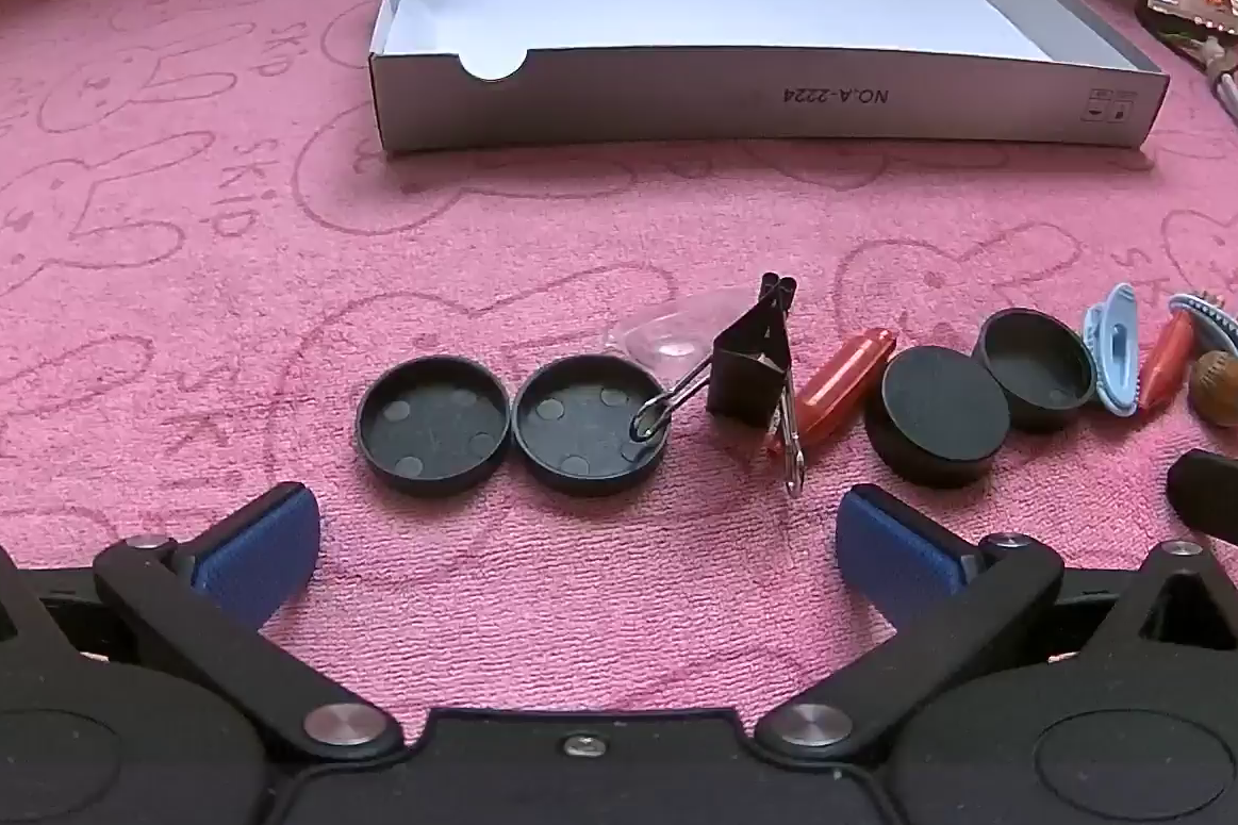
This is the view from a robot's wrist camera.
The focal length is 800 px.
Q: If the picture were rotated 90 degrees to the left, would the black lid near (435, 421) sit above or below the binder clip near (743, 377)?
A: below
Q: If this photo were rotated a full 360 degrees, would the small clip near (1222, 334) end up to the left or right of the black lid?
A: right
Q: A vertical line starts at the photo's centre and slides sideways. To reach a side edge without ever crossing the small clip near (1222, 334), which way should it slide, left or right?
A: left
